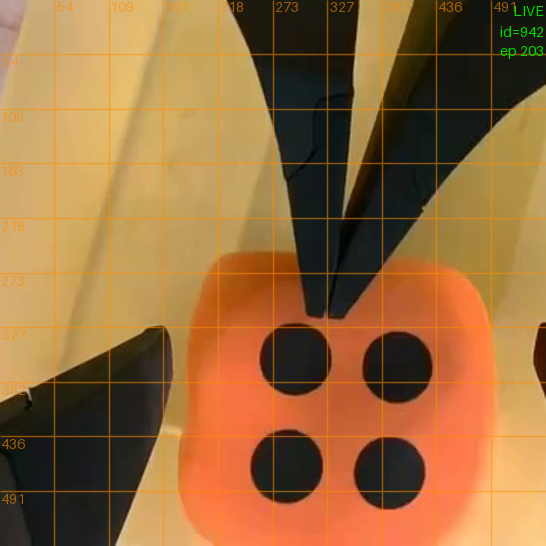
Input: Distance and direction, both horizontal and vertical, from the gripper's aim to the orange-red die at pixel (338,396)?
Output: left: 5 millimetres; down: 17 millimetres
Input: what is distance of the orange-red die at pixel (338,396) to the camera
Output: 124 millimetres
